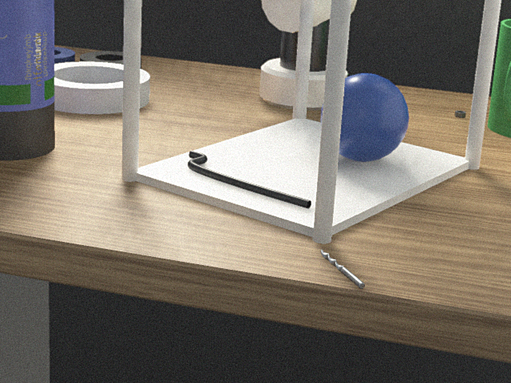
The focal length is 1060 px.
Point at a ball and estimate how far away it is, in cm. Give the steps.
Location: (371, 118)
Edges: (371, 160), (378, 75)
Span in the image = sqrt((378 - 371)**2 + (160 - 75)**2) = 85 px
Real span ~ 6.7 cm
Distance = focal length * real span / span in the image = 1060 * 6.7 / 85 = 83.6 cm
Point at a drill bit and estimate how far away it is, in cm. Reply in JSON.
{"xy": [343, 270], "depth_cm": 65.4}
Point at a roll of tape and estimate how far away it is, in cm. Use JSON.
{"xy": [93, 93], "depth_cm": 96.8}
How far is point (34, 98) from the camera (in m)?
0.83
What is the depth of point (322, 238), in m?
0.70
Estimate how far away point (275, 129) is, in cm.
93.4
